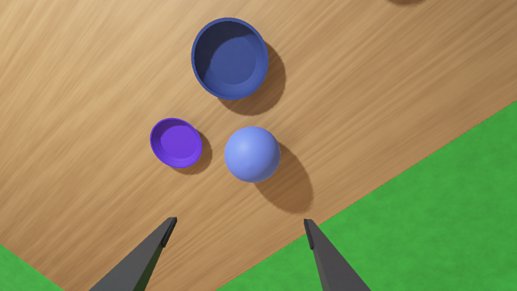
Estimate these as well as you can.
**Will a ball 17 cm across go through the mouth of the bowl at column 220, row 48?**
no

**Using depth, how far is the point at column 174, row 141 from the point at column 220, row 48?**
14 cm

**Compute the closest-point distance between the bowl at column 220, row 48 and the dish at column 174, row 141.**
5 cm

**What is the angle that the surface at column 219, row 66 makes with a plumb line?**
90°

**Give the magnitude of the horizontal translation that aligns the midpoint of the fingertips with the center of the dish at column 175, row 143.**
11 cm

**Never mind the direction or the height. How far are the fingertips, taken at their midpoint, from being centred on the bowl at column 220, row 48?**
11 cm

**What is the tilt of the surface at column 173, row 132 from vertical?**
90°

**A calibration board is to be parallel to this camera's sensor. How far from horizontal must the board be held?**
22°

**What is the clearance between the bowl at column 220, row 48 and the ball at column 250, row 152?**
3 cm

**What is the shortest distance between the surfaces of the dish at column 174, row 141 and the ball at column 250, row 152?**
4 cm

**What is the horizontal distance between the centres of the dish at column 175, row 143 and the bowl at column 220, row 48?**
13 cm

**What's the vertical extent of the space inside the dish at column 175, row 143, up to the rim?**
1 cm

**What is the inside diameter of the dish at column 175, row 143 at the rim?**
7 cm

